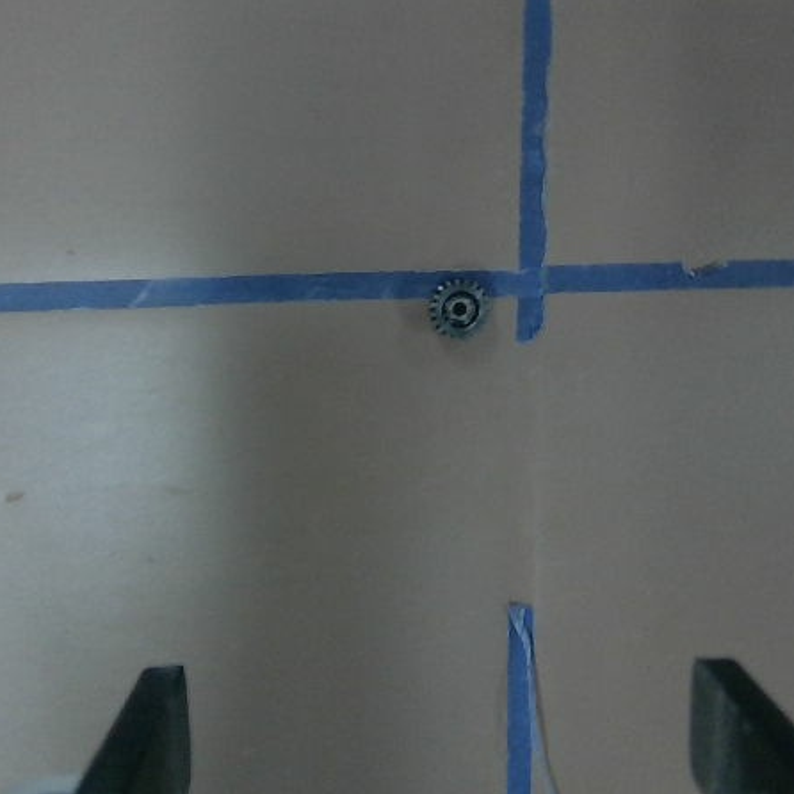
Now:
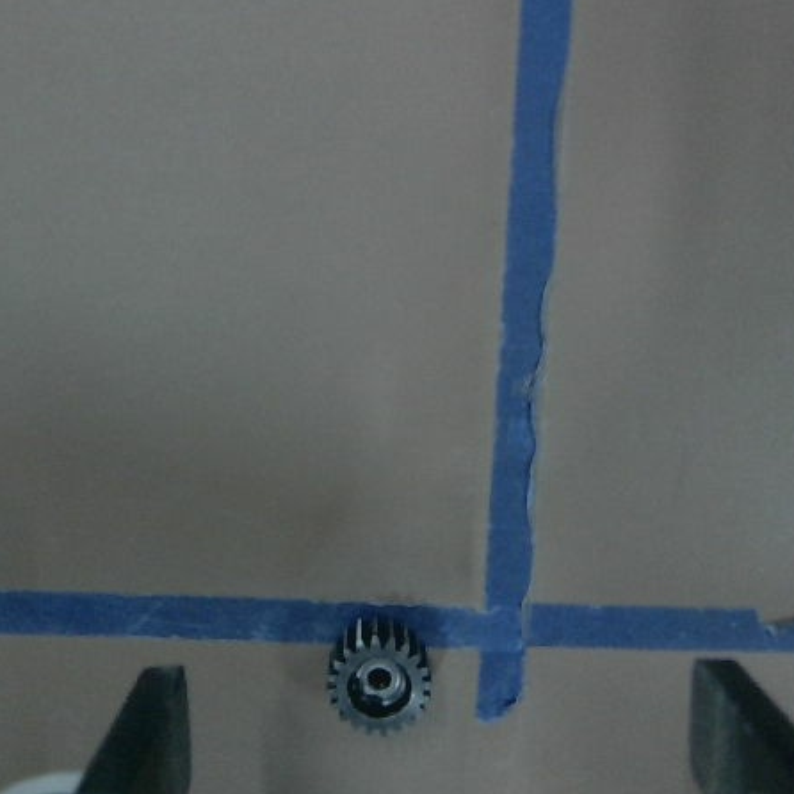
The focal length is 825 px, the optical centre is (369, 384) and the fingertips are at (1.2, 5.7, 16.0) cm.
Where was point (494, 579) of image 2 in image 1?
[523, 251]
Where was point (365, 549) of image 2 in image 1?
[446, 236]
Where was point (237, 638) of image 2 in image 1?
[372, 297]
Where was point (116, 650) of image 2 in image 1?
[300, 310]
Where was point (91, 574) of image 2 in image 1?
[284, 262]
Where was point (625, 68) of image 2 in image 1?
out of view
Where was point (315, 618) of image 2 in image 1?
[418, 282]
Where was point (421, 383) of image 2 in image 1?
[475, 131]
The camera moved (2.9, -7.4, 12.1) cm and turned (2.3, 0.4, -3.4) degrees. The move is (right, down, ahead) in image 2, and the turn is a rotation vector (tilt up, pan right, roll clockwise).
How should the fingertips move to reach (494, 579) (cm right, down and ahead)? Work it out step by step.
Match in image 1: (523, 251)
Lens distortion: small
Without the rotation = (523, 251) rotated by (-2.3, -0.4, 3.4) degrees = (523, 294)
Parallax in y = 294 - 579 = -285 px
Pixels from centre = 294 - 384 = -90 px
Depth = (focal length * move down - pixels from centre * move ahead) / parallax = (825 * (-7.4) - (-90) * 12.1) / (-285) = (-6105 - (-1089)) / (-285) = -5016 / (-285) = 17.6 cm
Right of the camera = (x - centre x) * depth / focal length = (494 - 369) * 17.6 / 825 = 2.7 cm
Down from the camera = (y - centre y) * depth / focal length = (579 - 384) * 17.6 / 825 = 4.2 cm
From the fingertips = (right, down, depth) - fingertips = (2.7, 4.2, 17.6) - (1.2, 5.7, 16.0) = (1.5, -1.5, 1.6) cm
Would closing now pinch that exact spot? no
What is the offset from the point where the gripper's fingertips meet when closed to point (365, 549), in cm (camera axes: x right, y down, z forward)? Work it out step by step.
Match in image 1: (446, 236)
Lens distortion: small
Without the rotation = (446, 236) rotated by (-2.3, -0.4, 3.4) degrees = (447, 275)
Parallax in y = 275 - 549 = -274 px
Pixels from centre = 275 - 384 = -109 px
Depth = (focal length * move down - pixels from centre * move ahead) / parallax = (825 * (-7.4) - (-109) * 12.1) / (-274) = (-6105 - (-1318.9)) / (-274) = -4786.1 / (-274) = 17.5 cm
Right of the camera = (x - centre x) * depth / focal length = (365 - 369) * 17.5 / 825 = -0.1 cm
Down from the camera = (y - centre y) * depth / focal length = (549 - 384) * 17.5 / 825 = 3.5 cm
From the fingertips = (right, down, depth) - fingertips = (-0.1, 3.5, 17.5) - (1.2, 5.7, 16.0) = (-1.3, -2.2, 1.5) cm
Would closing now pinch that exact spot? no
